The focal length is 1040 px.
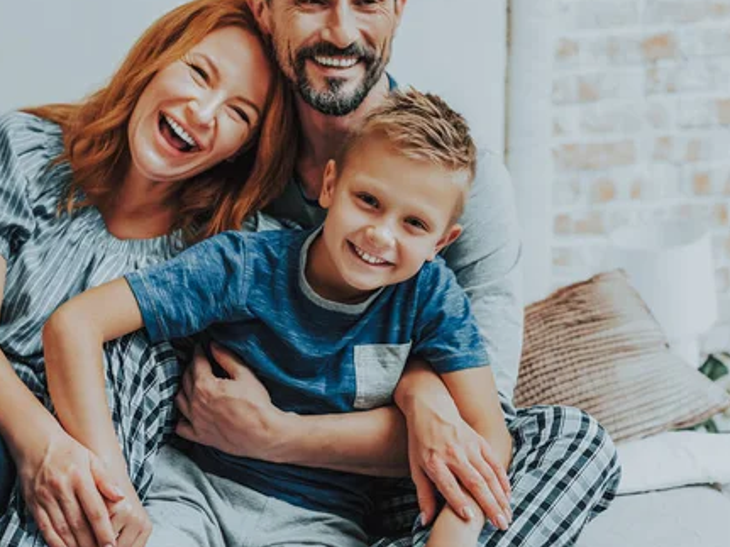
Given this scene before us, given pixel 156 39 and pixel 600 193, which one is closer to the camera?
pixel 156 39

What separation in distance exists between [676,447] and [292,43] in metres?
0.96

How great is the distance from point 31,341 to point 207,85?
1.45 feet

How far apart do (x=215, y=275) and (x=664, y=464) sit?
873 millimetres

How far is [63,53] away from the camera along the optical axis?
79.2 inches

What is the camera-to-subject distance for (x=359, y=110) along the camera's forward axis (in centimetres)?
162

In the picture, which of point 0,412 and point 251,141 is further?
point 251,141

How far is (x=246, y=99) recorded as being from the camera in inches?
59.7

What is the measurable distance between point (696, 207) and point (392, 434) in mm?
1394

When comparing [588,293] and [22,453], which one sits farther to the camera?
[588,293]

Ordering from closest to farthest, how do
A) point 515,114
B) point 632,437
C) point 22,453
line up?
1. point 22,453
2. point 632,437
3. point 515,114

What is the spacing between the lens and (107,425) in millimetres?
1300

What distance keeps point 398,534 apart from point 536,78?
1130 mm

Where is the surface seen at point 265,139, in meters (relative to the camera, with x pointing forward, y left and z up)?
(1.56, 0.15, 0.20)

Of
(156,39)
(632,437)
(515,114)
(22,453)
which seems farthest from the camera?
(515,114)

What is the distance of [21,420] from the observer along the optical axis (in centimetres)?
127

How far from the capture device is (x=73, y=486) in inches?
48.0

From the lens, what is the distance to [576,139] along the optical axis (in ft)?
7.94

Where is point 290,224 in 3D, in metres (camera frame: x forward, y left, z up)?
(1.61, 0.12, 0.08)

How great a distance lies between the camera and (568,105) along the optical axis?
2.39 metres

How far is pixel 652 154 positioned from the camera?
2469 mm

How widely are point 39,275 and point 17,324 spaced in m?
0.08

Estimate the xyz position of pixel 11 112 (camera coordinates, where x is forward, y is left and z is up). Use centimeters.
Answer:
(158, 55, 25)
